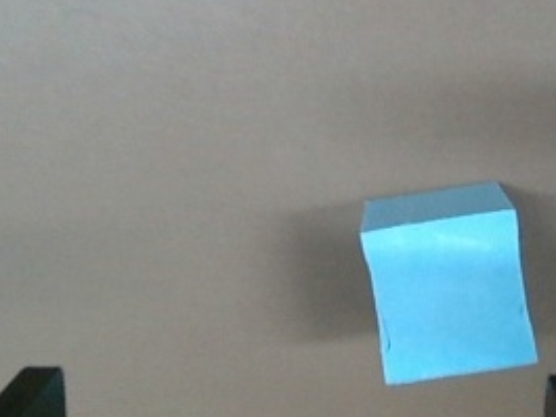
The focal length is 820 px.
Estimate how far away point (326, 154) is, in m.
0.361
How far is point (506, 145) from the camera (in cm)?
36.0
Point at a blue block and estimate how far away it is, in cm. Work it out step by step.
Position in the image: (441, 248)
Endpoints: (433, 190), (461, 373)
Apparent size = √((461 - 433)² + (373 - 190)²) = 185 px
Real size ≈ 7.6 cm
Distance from the camera = focal length · real size / apparent size = 820 · 7.6 / 185 = 33.7 cm
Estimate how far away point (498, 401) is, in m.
0.370
